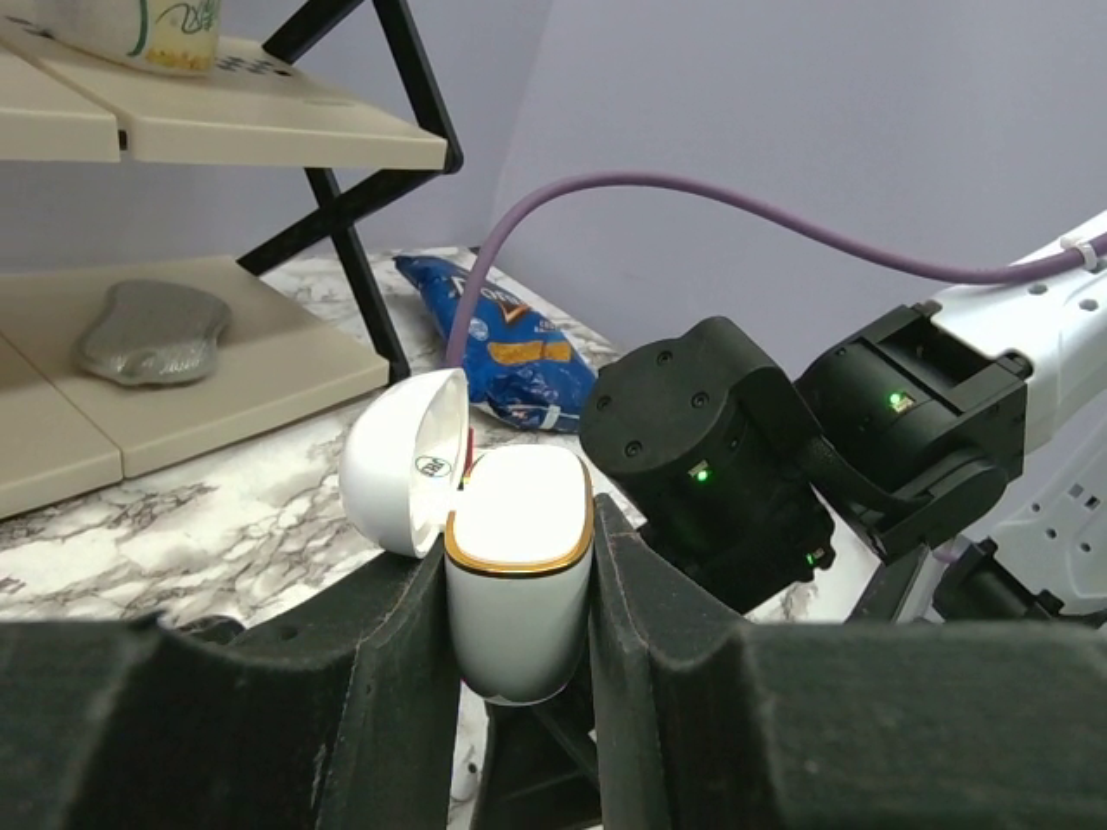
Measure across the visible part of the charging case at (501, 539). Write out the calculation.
True size ≈ 5.0 cm
Endpoints: (392, 387), (581, 651)
Size in the image = √((581 − 392)² + (651 − 387)²) = 325 px
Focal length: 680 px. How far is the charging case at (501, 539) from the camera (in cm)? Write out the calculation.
Distance = focal length × true size / size in the image = 680 × 5.0 / 325 = 10.5 cm
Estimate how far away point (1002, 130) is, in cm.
63.7
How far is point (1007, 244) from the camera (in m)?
0.656
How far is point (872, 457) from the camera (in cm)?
26.1
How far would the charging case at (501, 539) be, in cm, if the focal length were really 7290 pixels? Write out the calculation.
Distance = focal length × true size / size in the image = 7290 × 5.0 / 325 = 112.2 cm
